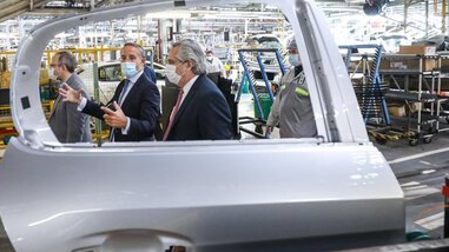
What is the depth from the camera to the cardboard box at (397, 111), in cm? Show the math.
Edge pixels: (388, 110), (405, 110)
True size across the line of sight ≈ 35.4 cm
Size in the image = 405 − 388 = 17 px
Focal length ≈ 380 px
Depth = focal length × true size / size in the image = 380 × 35.4 / 17 = 791.3 cm
